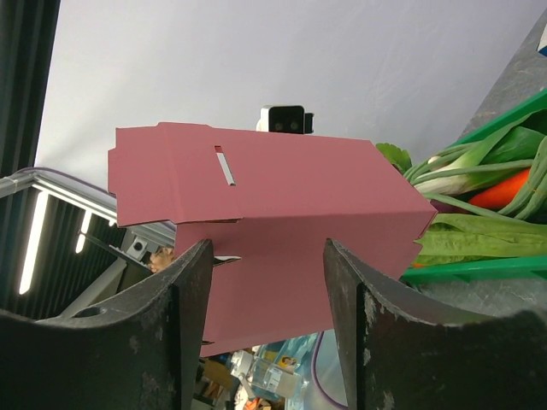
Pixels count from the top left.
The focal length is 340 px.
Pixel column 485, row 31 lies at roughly 67.5 cm from the camera.
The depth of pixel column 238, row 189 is 16.1 cm.
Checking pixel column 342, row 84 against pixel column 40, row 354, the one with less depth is pixel column 40, row 354.
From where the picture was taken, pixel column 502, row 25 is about 66.8 cm away.
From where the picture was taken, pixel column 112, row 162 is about 15.7 cm away.
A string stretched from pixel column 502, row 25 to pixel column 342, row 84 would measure 33.2 cm.
